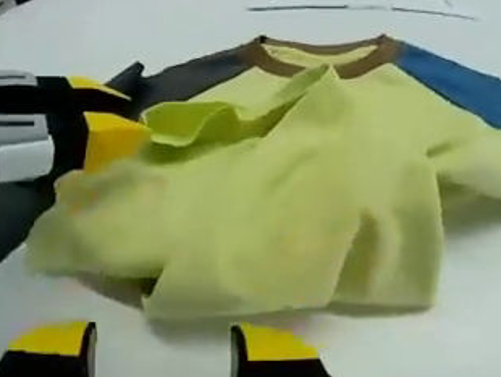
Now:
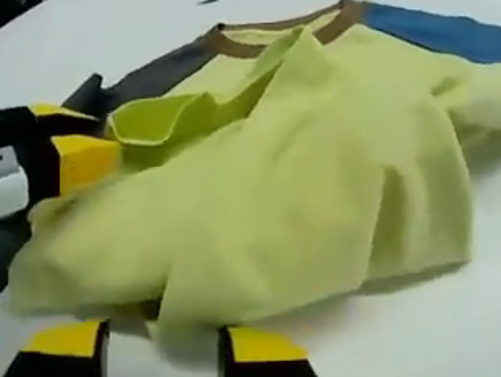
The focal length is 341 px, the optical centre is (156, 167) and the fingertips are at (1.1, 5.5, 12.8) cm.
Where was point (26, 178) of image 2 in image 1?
[53, 147]
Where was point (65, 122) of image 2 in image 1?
[100, 98]
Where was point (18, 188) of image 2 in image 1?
[44, 155]
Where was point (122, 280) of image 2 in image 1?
[127, 259]
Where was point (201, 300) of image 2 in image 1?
[191, 290]
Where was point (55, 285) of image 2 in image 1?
[68, 251]
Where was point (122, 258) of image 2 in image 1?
[131, 239]
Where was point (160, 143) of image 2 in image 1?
[184, 144]
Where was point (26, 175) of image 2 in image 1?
[54, 144]
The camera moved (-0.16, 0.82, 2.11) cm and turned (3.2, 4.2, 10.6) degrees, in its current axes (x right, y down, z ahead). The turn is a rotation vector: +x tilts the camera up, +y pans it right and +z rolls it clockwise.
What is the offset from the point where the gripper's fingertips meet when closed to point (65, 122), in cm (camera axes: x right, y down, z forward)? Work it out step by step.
In image 1: (100, 98)
Lens distortion: small
Without the rotation = (100, 98) rotated by (-3.2, -4.2, -10.6) degrees = (65, 130)
Parallax in y = 130 - 122 = 8 px, too small to triangulate
Depth by eye ≈ 20.8 cm
Right of the camera ≈ -5.7 cm
Down from the camera ≈ -2.9 cm
From the fingertips = (right, down, depth) - fingertips = (-5.7, -2.9, 20.8) - (1.1, 5.5, 12.8) = (-6.8, -8.4, 8.0) cm
Between the fingers? no
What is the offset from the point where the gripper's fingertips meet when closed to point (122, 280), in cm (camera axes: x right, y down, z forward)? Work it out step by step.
In image 1: (127, 259)
Lens distortion: small
Without the rotation = (127, 259) rotated by (-3.2, -4.2, -10.6) degrees = (121, 287)
Parallax in y = 287 - 280 = 7 px, too small to triangulate
Depth by eye ≈ 14.1 cm
Right of the camera ≈ -1.5 cm
Down from the camera ≈ 4.9 cm
From the fingertips = (right, down, depth) - fingertips = (-1.5, 4.9, 14.1) - (1.1, 5.5, 12.8) = (-2.6, -0.6, 1.3) cm
Between the fingers? maybe
